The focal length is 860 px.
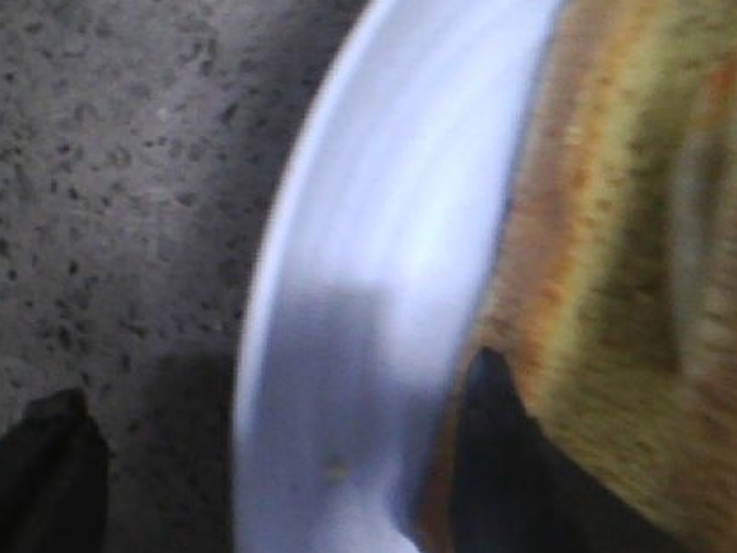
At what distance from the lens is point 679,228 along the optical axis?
156 mm

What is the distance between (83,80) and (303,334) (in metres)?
0.054

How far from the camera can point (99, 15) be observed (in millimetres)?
138

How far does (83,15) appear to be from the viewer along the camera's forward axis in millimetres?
137

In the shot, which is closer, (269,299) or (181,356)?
(269,299)

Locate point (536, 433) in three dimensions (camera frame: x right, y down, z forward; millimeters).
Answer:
(19, 18, 102)

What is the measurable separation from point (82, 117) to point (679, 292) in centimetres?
10.6

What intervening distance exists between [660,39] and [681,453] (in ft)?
0.248

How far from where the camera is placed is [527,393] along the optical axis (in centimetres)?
15.1

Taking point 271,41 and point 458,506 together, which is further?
point 271,41

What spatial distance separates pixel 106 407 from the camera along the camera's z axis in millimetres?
140

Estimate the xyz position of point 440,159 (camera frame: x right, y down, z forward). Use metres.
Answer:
(0.013, -0.021, 0.155)

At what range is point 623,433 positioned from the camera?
156 mm

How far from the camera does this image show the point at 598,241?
154mm

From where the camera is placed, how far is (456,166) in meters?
0.157

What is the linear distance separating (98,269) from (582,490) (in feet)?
0.277

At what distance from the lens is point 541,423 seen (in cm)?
15.1

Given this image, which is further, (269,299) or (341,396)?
(341,396)

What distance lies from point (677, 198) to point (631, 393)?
35 millimetres

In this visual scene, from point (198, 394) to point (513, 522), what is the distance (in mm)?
66

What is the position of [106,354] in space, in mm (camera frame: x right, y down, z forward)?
(-43, 13, 140)
